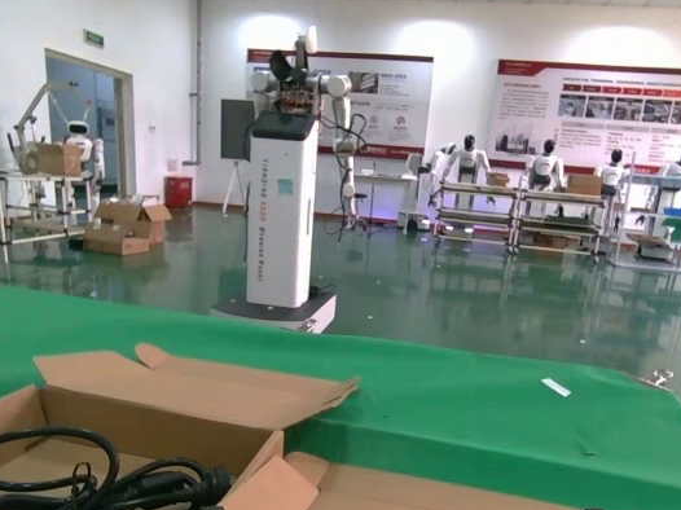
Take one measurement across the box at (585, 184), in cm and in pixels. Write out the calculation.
Real span ≈ 37.0 cm
Edges: (568, 182), (601, 186)
Apparent span = √((601 − 568)² + (186 − 182)²) = 33 px
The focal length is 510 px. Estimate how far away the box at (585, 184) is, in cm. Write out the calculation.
Depth = focal length × real span / apparent span = 510 × 37.0 / 33 = 571.8 cm
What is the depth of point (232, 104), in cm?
629.3
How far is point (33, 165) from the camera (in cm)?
456.2
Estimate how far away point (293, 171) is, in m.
2.455
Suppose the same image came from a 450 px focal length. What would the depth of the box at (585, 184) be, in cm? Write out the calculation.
Depth = focal length × real span / apparent span = 450 × 37.0 / 33 = 504.5 cm
